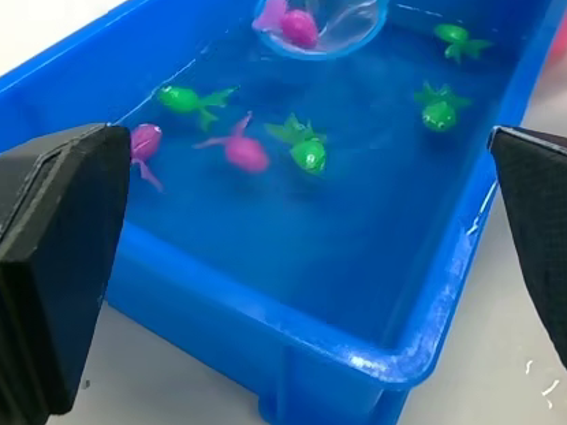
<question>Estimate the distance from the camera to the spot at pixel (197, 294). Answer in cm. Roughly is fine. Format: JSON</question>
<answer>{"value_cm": 15}</answer>
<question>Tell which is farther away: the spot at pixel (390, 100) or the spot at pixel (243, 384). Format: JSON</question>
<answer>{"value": "spot at pixel (390, 100)"}</answer>
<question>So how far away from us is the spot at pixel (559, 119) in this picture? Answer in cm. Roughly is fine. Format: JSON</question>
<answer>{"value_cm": 31}</answer>
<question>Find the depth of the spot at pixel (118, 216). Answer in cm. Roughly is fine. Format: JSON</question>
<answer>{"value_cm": 9}</answer>
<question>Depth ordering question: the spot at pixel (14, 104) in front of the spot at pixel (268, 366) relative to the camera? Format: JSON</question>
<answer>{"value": false}</answer>
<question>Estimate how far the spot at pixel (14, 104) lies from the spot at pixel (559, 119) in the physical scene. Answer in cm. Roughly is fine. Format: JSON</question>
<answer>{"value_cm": 29}</answer>
